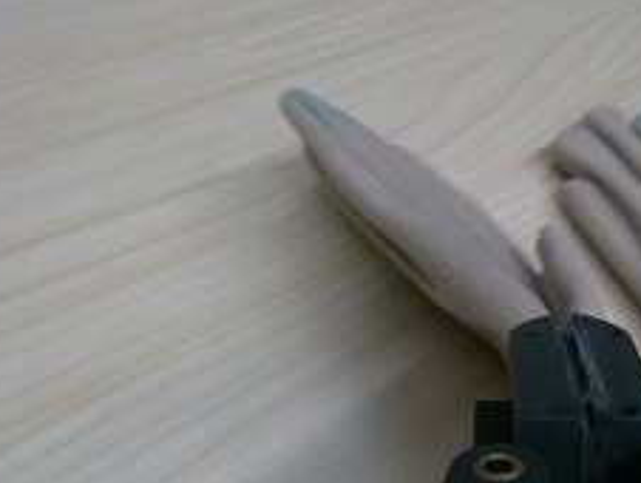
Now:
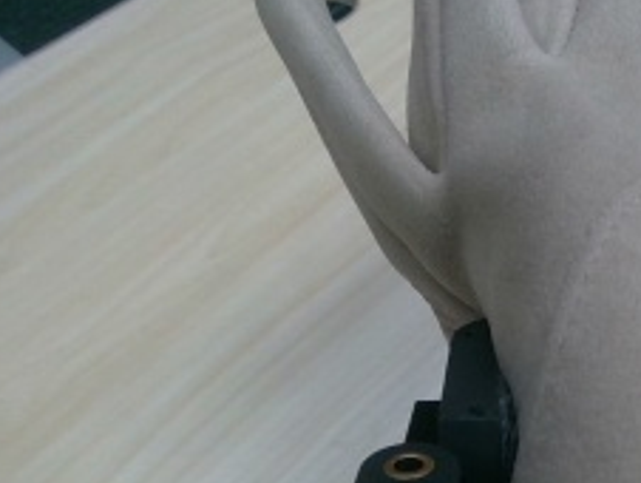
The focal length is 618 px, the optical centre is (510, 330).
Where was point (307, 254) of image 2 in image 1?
[105, 173]
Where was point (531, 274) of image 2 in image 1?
moved
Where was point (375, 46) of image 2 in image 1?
out of view
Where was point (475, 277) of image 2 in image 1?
moved
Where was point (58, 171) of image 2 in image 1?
out of view
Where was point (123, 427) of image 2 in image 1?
out of view
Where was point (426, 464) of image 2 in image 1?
on the gripper
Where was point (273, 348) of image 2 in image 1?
out of view
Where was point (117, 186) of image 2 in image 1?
out of view
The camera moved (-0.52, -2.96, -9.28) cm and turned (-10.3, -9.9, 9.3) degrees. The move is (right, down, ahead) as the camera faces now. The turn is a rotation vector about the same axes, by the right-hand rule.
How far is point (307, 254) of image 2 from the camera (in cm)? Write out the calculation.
Match in image 1: (105, 173)
Lens distortion: small
With the camera's turn undone = (105, 173) rotated by (10.3, 9.9, -9.3) degrees = (200, 128)
Parallax in y = 128 - 254 = -126 px
Pixels from centre = 128 - 330 = -202 px
Depth = (focal length · move down - pixels from centre · move ahead) / parallax = (618 · (-2.96) - (-202) · (-9.28)) / (-126) = (-1829.28 - 1874.56) / (-126) = -3703.84 / (-126) = 29.4 cm
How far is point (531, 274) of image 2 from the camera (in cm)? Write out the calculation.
Match in image 1: it moved, so can't triangulate
Estimated depth ≈ 9.1 cm
